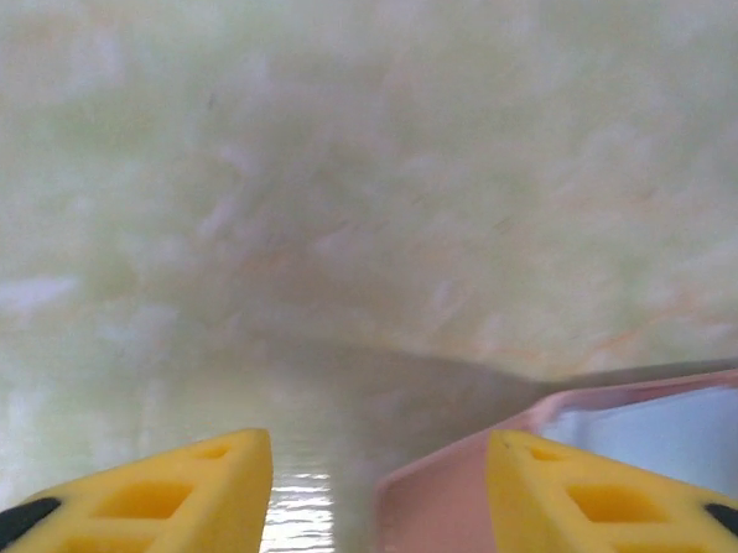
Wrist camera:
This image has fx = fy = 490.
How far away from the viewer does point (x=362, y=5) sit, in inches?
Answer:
Looks like 5.3 inches.
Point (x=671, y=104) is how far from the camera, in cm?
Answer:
15.8 centimeters or so.
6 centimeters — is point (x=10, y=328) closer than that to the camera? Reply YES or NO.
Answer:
NO.
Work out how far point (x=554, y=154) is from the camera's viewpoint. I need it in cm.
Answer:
Point (x=554, y=154) sits about 15.0 centimeters away.
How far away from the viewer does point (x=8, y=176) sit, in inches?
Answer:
I'd say 4.7 inches.
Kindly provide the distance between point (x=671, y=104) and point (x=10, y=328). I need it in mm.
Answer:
The distance is about 206 millimeters.
